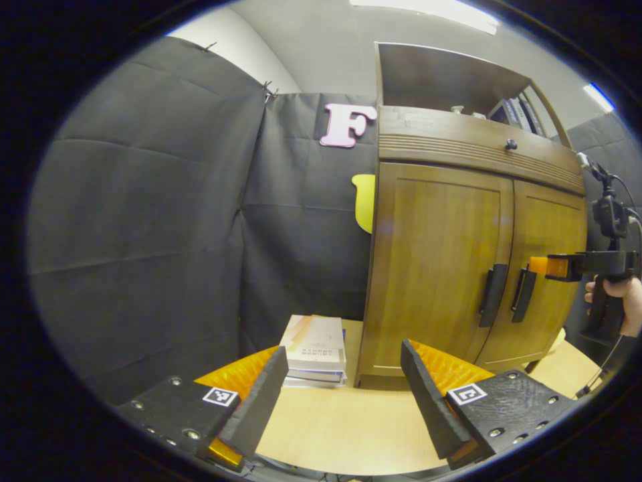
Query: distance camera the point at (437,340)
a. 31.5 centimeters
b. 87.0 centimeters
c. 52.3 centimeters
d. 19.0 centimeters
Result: a.
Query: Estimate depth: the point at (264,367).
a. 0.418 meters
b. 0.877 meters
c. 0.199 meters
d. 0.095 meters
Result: d.
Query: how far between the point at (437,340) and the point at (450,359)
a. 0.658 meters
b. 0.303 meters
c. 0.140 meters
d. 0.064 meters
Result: b.
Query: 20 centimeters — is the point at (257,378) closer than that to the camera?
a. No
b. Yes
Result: b.
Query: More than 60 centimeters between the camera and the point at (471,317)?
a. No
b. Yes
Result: a.
